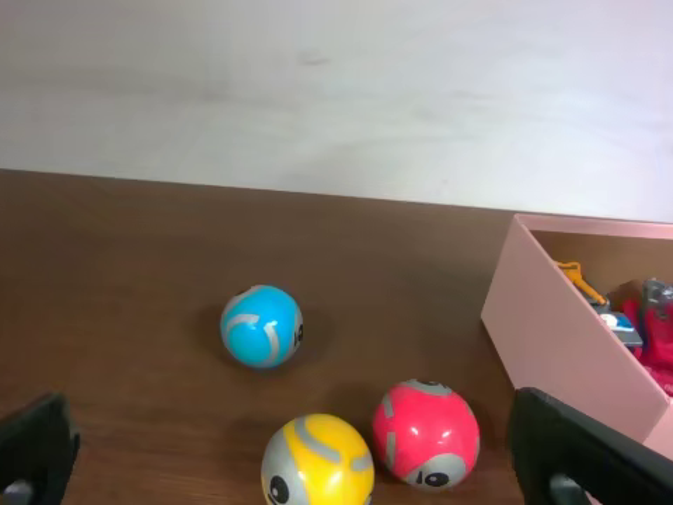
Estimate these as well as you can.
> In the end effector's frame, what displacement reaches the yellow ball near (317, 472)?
right: 0.4 inches, down: 4.6 inches, forward: 3.1 inches
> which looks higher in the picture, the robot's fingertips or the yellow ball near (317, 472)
the robot's fingertips
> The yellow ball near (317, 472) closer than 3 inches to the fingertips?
no
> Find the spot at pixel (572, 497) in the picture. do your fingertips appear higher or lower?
higher
